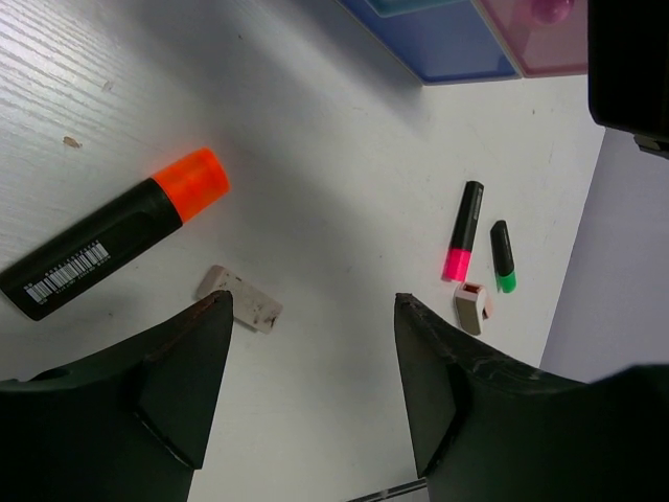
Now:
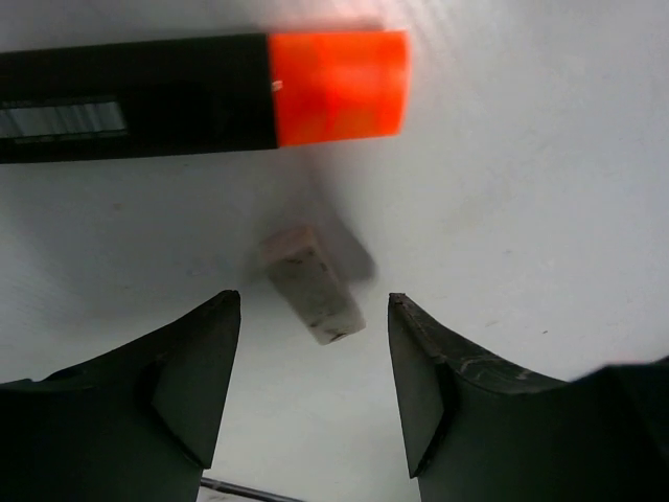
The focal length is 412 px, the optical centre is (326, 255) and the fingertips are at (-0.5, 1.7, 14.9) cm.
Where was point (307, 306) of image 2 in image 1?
[245, 310]
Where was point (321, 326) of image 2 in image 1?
[260, 320]
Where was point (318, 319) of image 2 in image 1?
[255, 316]
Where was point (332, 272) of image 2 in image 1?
[245, 281]
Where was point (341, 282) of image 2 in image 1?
[253, 286]
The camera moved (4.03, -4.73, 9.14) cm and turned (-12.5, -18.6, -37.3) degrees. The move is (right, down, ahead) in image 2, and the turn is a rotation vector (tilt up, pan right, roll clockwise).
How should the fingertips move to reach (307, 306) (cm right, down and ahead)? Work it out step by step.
In image 1: (245, 310)
Lens distortion: small
Without the rotation = (245, 310) rotated by (12.5, 18.6, 37.3) degrees = (383, 208)
Disparity in y = 208 - 306 = -98 px
Pixels from centre = 208 - 255 = -47 px
Depth = (focal length * move down - pixels from centre * move ahead) / disparity = (412 * (-4.73) - (-47) * 9.14) / (-98) = (-1948.76 - (-429.58)) / (-98) = -1519.18 / (-98) = 15.5 cm
Right of the camera = (x - centre x) * depth / focal length = (307 - 326) * 15.5 / 412 = -0.7 cm
Down from the camera = (y - centre y) * depth / focal length = (306 - 255) * 15.5 / 412 = 1.9 cm
From the fingertips = (right, down, depth) - fingertips = (-0.7, 1.9, 15.5) - (-0.5, 1.7, 14.9) = (-0.2, 0.2, 0.6) cm
Would closing now pinch that exact spot? yes
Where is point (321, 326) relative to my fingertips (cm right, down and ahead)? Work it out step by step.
In image 1: (260, 320)
Lens distortion: small
Without the rotation = (260, 320) rotated by (12.5, 18.6, 37.3) degrees = (389, 225)
Disparity in y = 225 - 326 = -101 px
Pixels from centre = 225 - 255 = -30 px
Depth = (focal length * move down - pixels from centre * move ahead) / disparity = (412 * (-4.73) - (-30) * 9.14) / (-101) = (-1948.76 - (-274.2)) / (-101) = -1674.56 / (-101) = 16.6 cm
Right of the camera = (x - centre x) * depth / focal length = (321 - 326) * 16.6 / 412 = -0.2 cm
Down from the camera = (y - centre y) * depth / focal length = (326 - 255) * 16.6 / 412 = 2.9 cm
From the fingertips = (right, down, depth) - fingertips = (-0.2, 2.9, 16.6) - (-0.5, 1.7, 14.9) = (0.3, 1.2, 1.7) cm
Would closing now pinch that exact spot? no
